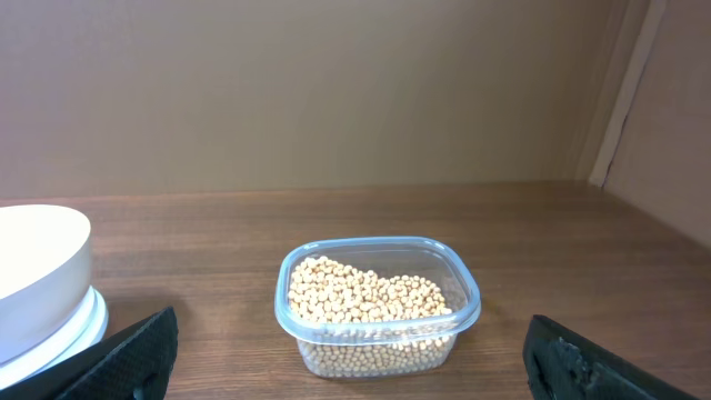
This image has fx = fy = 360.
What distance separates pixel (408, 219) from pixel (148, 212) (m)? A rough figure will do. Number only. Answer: 0.40
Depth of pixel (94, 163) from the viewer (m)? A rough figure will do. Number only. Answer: 0.58
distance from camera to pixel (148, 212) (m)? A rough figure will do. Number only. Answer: 0.55
